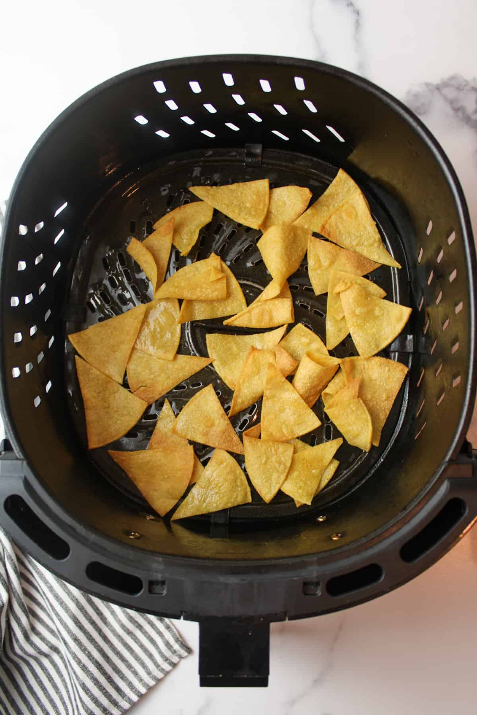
### I'm curious how wide the basket crisper plate is.
8 inches

### I'm curious how wide the pile of tortilla chips is.
8 inches

### Depth of the pile of tortilla chips from the viewer?
21 inches

